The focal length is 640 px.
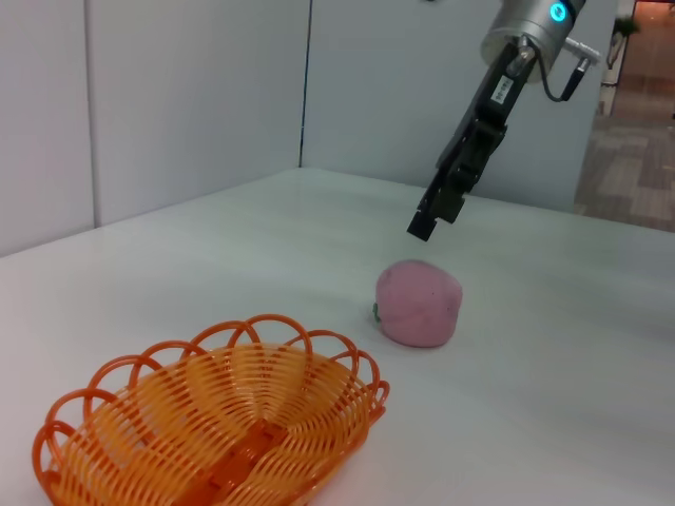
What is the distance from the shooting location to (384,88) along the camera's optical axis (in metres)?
0.799

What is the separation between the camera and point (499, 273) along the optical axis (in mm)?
549

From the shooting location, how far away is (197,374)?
0.310m

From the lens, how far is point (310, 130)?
2.792ft

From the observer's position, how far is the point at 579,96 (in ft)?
2.372

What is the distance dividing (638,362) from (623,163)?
263.0 cm

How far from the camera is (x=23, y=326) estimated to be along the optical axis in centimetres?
40.4

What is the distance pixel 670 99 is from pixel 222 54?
3.459 metres

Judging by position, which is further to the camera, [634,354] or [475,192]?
[475,192]

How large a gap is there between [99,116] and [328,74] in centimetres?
35.1

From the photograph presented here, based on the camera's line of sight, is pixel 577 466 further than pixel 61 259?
No

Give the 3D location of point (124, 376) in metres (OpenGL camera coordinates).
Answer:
(-0.114, -0.068, -0.360)

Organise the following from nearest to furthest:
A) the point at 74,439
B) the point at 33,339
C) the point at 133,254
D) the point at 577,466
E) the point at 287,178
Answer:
the point at 74,439, the point at 577,466, the point at 33,339, the point at 133,254, the point at 287,178

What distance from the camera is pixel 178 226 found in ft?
1.977

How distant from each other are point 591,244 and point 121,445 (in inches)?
20.26

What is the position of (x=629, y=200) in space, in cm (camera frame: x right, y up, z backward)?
(102.4, 18.9, -222.4)

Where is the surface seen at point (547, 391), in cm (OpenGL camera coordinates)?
(12.6, -7.9, -37.6)

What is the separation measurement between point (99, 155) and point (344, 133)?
0.359m

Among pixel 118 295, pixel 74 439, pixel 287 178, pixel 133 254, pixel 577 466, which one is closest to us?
pixel 74 439

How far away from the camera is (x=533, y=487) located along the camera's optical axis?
0.976ft

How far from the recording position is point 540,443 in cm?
32.9

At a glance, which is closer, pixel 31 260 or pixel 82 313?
pixel 82 313

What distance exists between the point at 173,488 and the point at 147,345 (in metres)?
0.139
